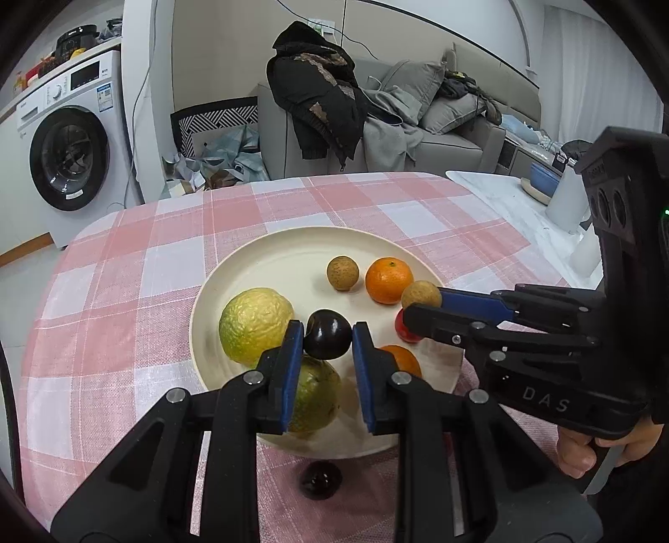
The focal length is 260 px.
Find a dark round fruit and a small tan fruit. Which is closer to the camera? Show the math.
Dark round fruit: pixel (327, 339), depth ≈ 11.4 cm
Small tan fruit: pixel (420, 295), depth ≈ 14.6 cm
Depths: 11.4 < 14.6
Closer: dark round fruit
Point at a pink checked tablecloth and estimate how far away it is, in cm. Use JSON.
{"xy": [126, 259], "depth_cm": 22.3}
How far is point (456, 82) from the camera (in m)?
1.060
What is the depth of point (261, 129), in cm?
127.0
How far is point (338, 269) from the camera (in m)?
0.203
